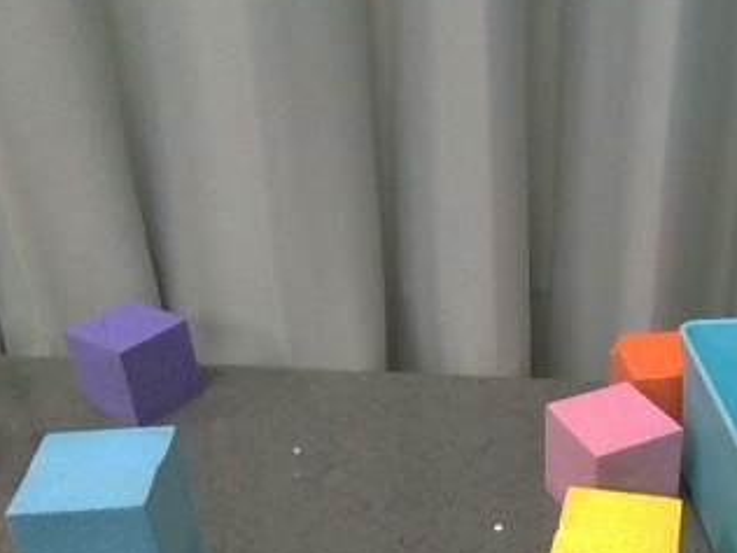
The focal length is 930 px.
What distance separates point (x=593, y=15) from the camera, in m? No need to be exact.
~0.63 metres
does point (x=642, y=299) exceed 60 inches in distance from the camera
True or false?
false
